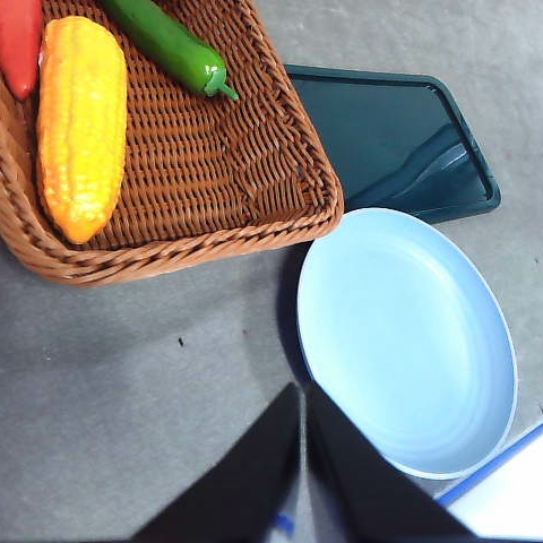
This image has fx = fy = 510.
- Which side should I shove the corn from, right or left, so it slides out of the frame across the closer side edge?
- Right
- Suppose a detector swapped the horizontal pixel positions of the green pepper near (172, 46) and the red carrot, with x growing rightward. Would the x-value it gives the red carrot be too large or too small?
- Too large
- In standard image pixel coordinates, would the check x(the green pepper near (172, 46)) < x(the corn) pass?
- No
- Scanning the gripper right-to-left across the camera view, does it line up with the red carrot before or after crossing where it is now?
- After
